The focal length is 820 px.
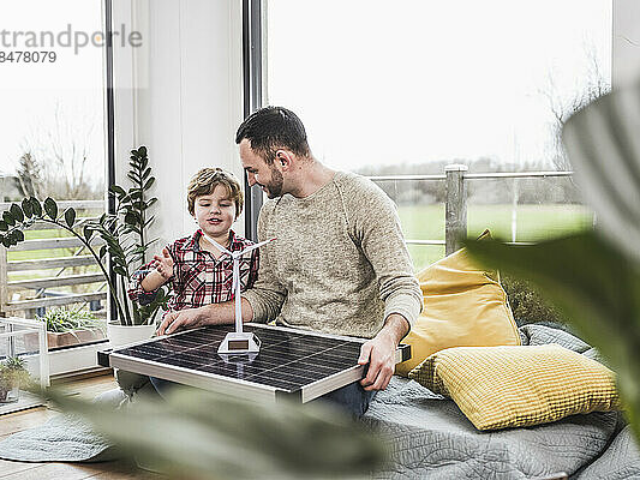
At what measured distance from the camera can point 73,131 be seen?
414 centimetres

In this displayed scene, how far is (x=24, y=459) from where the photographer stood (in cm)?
289

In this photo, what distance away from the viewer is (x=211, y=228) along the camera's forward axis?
303cm

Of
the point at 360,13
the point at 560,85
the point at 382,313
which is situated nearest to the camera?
the point at 382,313

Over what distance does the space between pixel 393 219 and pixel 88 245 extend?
6.60 ft

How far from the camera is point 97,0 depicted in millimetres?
4214

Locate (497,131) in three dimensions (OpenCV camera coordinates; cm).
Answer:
(73, -45, 340)

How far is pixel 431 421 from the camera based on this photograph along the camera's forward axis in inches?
84.1

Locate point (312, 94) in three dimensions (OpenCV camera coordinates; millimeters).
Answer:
(-35, -711, 4020)

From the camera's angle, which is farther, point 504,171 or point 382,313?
point 504,171

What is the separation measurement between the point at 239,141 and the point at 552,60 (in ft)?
4.76

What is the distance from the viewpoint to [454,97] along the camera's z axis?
3536mm

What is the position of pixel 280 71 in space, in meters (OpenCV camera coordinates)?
(-0.20, -0.85, 4.15)

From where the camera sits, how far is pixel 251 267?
113 inches

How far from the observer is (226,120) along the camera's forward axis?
4.25 meters

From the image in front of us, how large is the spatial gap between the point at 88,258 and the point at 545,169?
230 cm

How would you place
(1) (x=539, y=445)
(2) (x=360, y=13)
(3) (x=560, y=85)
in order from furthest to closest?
(2) (x=360, y=13) → (3) (x=560, y=85) → (1) (x=539, y=445)

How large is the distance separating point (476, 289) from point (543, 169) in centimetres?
67

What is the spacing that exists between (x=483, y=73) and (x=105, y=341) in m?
2.29

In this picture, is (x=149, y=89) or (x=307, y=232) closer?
(x=307, y=232)

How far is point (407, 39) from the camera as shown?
368cm

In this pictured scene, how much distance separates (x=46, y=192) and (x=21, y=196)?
0.44 feet

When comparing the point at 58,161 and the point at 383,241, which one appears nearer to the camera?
the point at 383,241
